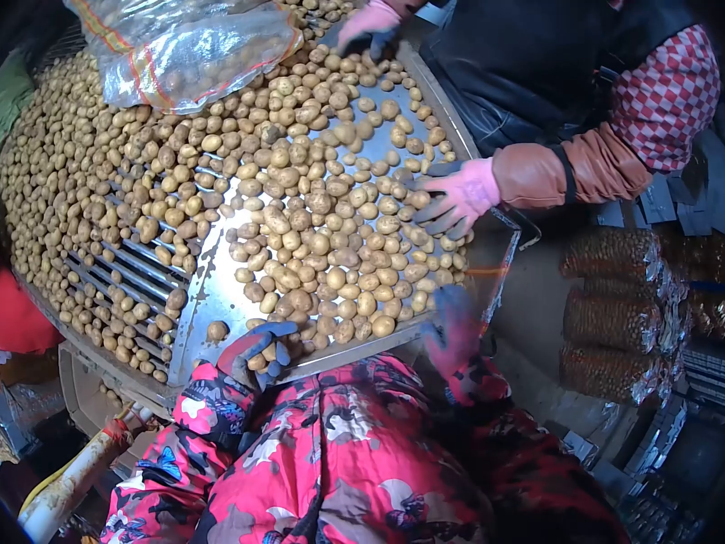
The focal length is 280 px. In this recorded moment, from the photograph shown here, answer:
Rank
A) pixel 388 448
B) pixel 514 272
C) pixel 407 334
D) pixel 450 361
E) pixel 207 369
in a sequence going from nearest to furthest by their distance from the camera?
pixel 388 448 → pixel 207 369 → pixel 450 361 → pixel 407 334 → pixel 514 272

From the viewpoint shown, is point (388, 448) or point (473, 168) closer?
point (388, 448)

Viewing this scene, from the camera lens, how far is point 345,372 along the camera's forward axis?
0.492m

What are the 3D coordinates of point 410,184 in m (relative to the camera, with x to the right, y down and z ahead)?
(0.082, -0.151, 0.459)

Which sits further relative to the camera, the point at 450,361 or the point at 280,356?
the point at 450,361

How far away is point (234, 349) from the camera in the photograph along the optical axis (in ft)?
1.092

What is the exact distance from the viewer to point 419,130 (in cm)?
48.8

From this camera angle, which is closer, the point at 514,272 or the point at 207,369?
the point at 207,369

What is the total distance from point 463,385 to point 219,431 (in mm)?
348

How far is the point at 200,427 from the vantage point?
0.866ft

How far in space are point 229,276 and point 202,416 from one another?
24.2cm

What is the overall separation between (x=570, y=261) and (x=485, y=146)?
4.122 feet

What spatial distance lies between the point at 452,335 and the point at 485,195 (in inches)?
9.01

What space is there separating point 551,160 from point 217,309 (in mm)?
590

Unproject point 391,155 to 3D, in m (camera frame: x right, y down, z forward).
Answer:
(0.052, -0.207, 0.464)

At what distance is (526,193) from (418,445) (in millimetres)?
359

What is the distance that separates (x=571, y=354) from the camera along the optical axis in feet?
4.280

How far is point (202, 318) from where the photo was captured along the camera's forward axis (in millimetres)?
436

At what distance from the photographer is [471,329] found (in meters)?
0.418

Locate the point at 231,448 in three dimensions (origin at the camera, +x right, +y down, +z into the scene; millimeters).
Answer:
(-181, 244, 298)

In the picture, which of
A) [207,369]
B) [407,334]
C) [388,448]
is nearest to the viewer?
[388,448]

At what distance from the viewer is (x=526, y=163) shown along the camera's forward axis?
1.098ft

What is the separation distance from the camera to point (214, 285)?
439 millimetres
